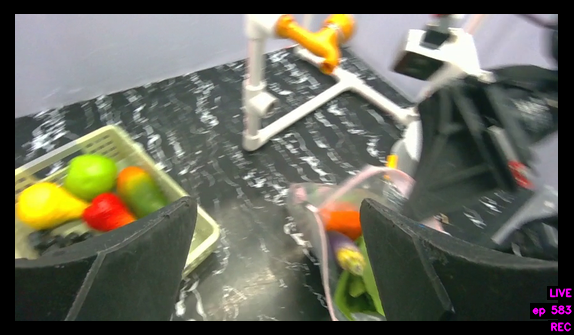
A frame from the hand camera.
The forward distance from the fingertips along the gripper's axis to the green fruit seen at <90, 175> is 19.0 cm.
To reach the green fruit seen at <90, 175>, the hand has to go left.
